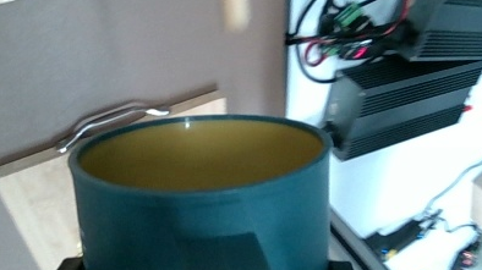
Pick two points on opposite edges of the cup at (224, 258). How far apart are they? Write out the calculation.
Actual size ≈ 6.4 cm
Edge pixels: (83, 258), (327, 258)
Size in the image = 327 − 83 = 244 px
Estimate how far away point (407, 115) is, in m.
0.66
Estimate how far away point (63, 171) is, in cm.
46.1
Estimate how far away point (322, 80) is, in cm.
61.8
